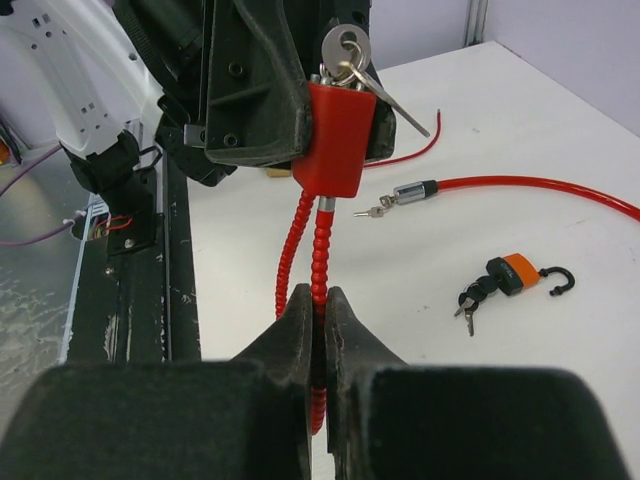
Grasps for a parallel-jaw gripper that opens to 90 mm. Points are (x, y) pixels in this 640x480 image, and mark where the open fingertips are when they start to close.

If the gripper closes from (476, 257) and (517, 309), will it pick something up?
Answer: Yes

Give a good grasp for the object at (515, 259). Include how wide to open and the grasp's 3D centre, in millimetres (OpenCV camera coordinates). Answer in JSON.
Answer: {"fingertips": [[479, 255], [517, 310]], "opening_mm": 83, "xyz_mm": [204, 44, 458]}

